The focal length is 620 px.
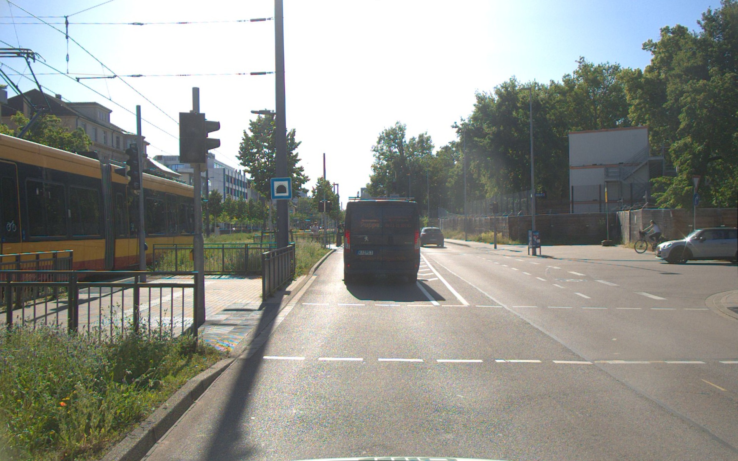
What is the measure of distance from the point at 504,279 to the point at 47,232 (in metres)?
12.6

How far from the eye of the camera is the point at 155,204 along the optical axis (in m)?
22.2

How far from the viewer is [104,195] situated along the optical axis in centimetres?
1752

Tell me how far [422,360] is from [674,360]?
3046 millimetres

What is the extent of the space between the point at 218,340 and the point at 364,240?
7.82 m

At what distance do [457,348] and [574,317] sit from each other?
381cm

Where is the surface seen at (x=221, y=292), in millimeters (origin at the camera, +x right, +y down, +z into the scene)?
(-3499, 1445, 14184)

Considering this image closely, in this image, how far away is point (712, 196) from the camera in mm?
33306

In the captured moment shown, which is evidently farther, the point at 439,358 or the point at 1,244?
the point at 1,244

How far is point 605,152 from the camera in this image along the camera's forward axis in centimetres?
5116

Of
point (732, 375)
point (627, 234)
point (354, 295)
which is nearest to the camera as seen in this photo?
point (732, 375)

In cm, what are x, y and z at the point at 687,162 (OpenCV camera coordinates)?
(1646, -322, 3266)

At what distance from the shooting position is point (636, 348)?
8.19m

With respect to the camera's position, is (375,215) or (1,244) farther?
(375,215)

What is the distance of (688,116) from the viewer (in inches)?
1242

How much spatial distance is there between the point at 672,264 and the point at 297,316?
61.1 ft

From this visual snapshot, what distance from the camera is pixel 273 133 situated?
2801 cm

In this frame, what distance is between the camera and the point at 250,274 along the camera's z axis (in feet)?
63.0

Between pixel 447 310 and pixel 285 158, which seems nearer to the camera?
pixel 447 310

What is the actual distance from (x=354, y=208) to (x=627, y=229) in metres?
29.1

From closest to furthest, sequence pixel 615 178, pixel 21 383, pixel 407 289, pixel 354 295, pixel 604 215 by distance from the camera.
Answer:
pixel 21 383 → pixel 354 295 → pixel 407 289 → pixel 604 215 → pixel 615 178

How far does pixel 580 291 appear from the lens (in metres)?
15.1

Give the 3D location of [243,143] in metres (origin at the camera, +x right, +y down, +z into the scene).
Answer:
(-5.78, -3.52, 27.34)
